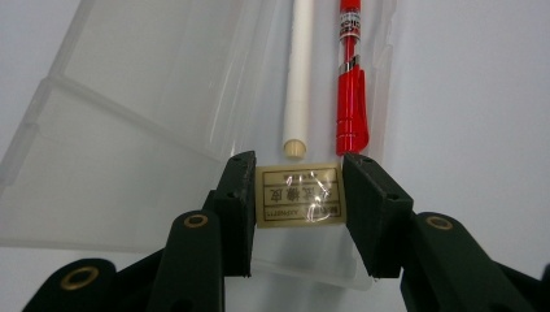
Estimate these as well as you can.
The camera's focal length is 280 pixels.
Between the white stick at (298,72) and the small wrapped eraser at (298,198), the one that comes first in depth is the small wrapped eraser.
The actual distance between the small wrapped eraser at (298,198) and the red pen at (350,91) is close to seven centimetres.
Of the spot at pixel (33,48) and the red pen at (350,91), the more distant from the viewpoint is the spot at pixel (33,48).
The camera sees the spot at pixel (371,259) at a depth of eight centimetres.
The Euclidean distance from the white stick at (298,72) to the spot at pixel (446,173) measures nine centimetres.
